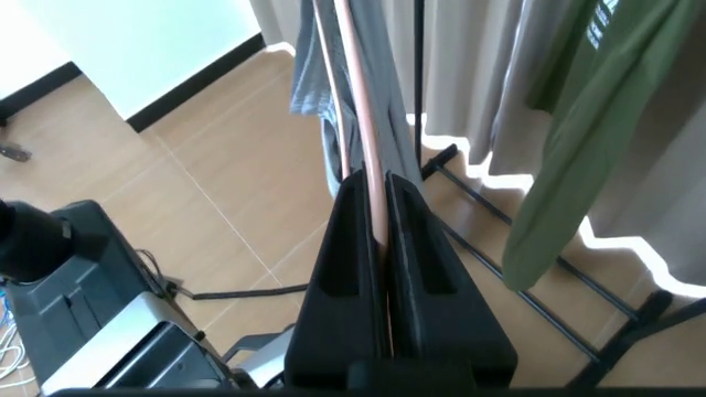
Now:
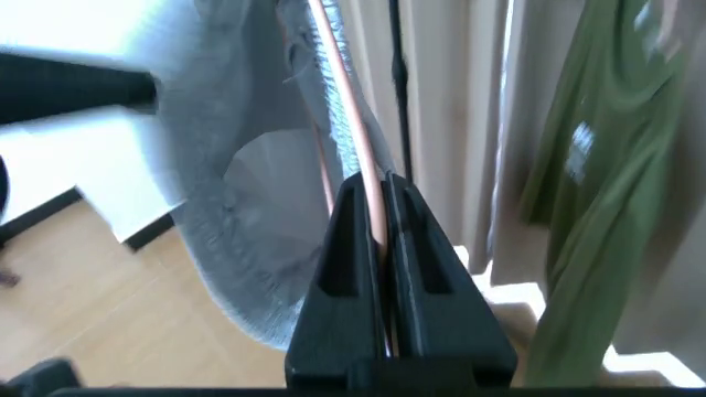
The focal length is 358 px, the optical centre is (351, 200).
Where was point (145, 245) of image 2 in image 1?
[147, 126]
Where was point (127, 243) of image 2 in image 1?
[129, 123]
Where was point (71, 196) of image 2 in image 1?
[69, 71]
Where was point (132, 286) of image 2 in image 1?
[140, 164]
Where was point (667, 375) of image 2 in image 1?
[639, 254]
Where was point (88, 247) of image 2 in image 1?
[92, 126]
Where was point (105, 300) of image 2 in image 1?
[115, 177]
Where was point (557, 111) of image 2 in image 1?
out of view
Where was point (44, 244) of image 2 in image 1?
[47, 122]
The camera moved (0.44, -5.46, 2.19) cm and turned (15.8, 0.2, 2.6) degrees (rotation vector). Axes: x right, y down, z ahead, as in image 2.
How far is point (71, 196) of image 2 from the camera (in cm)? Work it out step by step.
In image 1: (69, 71)
Lens distortion: small
Without the rotation = (69, 71) rotated by (-15.8, -0.2, -2.6) degrees = (79, 187)
Shift in y = 187 - 196 = -9 px, too small to triangulate
Depth by eye ≈ 209.0 cm
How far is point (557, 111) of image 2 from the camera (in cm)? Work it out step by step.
In image 1: out of view, so can't triangulate
Depth by eye ≈ 54.5 cm
